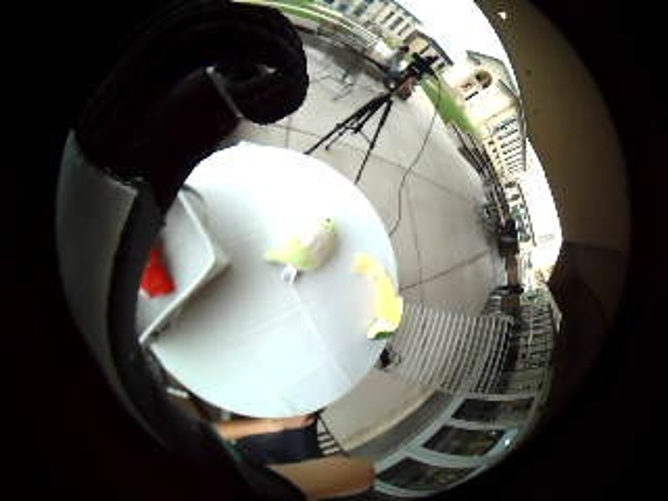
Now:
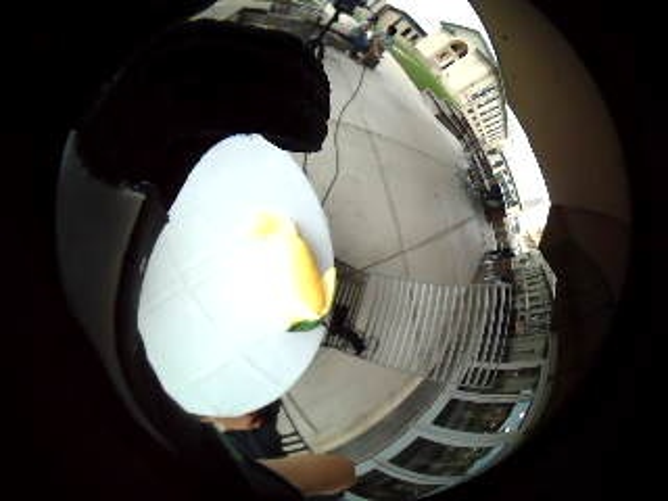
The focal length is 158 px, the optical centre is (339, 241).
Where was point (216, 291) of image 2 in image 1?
[327, 310]
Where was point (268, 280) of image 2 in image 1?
[360, 303]
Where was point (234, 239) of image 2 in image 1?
[342, 273]
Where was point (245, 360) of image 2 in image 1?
[336, 361]
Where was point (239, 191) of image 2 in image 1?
[345, 238]
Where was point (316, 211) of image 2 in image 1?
[389, 256]
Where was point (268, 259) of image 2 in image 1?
[361, 289]
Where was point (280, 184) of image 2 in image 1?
[369, 235]
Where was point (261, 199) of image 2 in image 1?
[359, 245]
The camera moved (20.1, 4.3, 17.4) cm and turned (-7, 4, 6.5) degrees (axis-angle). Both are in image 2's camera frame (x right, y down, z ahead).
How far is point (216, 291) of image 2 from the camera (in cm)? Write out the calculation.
Match in image 1: (327, 310)
Lens distortion: too large to triangulate
Depth ≈ 25.3 cm
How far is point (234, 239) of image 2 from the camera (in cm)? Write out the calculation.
Match in image 1: (342, 273)
Lens distortion: too large to triangulate
Depth ≈ 28.8 cm
